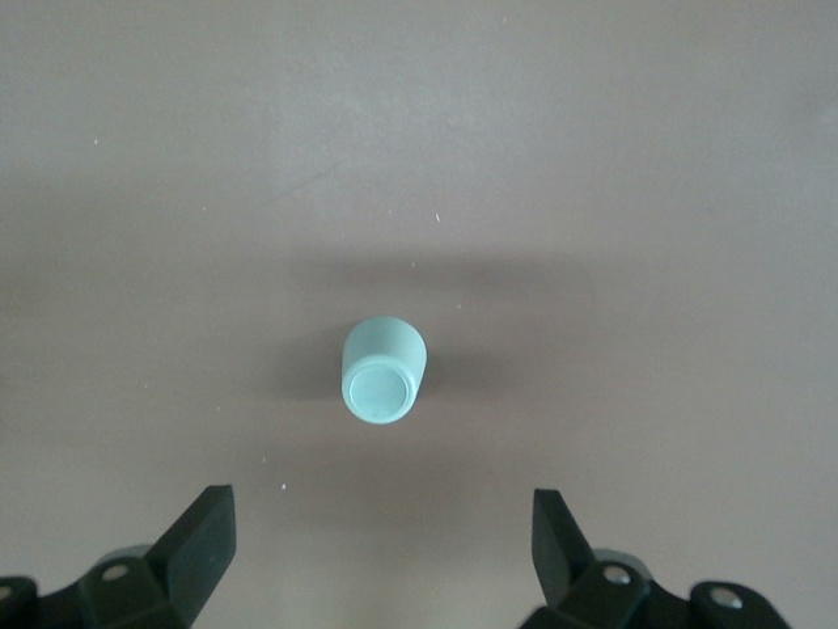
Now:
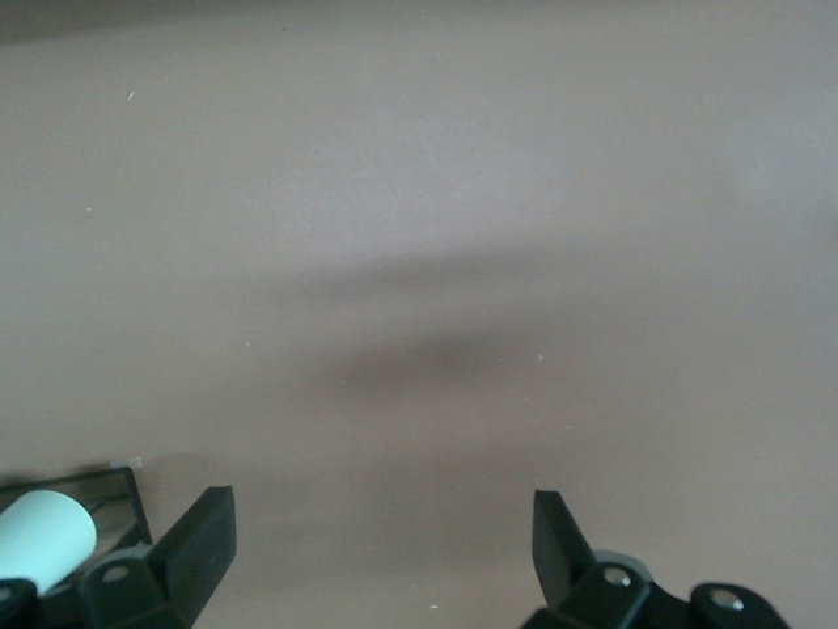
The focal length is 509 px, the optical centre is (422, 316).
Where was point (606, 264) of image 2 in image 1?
[531, 115]
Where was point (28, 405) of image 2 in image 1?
out of view
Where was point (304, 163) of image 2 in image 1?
out of view
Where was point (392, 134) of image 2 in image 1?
out of view
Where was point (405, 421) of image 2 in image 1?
[272, 266]
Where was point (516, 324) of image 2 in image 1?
[415, 170]
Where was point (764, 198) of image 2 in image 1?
[729, 66]
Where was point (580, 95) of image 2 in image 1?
out of view
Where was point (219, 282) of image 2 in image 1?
[62, 54]
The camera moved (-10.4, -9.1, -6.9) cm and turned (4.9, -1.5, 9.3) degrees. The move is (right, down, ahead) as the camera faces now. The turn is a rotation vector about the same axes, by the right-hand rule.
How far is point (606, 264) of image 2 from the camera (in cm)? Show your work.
In image 1: (531, 115)
Lens distortion: small
Corrected for the turn = (531, 115) rotated by (-4.9, 1.5, -9.3) degrees = (512, 147)
Disparity in y = 147 − 264 = -117 px
Pixels from centre = 147 − 316 = -169 px
Depth = (focal length × move down − pixels from centre × move ahead) / disparity = (509 × (-9.1) − (-169) × (-6.9)) / (-117) = (-4631.9 − 1166.1) / (-117) = -5798 / (-117) = 49.6 cm
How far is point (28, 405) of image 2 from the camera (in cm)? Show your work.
In image 1: out of view, so can't triangulate
Depth ≈ 50.2 cm
